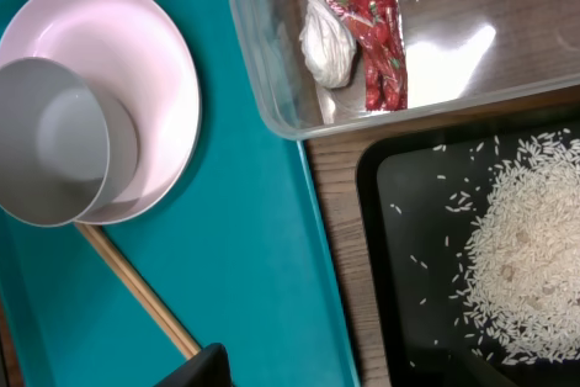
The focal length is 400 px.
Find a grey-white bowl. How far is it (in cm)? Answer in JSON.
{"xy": [52, 133], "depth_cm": 33.1}
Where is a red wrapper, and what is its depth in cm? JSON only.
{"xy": [381, 25], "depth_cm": 25.1}
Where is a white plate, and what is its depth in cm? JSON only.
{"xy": [112, 38], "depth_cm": 31.5}
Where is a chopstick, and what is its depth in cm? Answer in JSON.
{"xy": [90, 232], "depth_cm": 33.6}
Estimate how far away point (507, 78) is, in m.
0.27
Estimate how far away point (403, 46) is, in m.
0.27
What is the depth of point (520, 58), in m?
0.27
